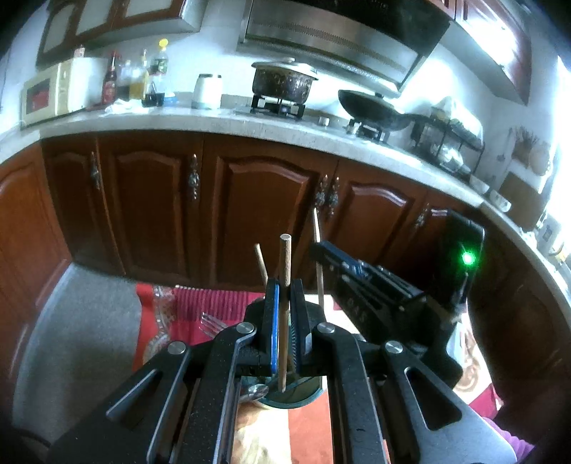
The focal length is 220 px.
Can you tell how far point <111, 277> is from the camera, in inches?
34.4 in
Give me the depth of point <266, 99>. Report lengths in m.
0.739 m
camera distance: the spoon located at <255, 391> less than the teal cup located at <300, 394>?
Yes
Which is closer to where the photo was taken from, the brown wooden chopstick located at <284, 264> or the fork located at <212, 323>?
The brown wooden chopstick
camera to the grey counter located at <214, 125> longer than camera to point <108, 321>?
No
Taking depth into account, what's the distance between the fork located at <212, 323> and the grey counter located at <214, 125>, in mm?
510 mm
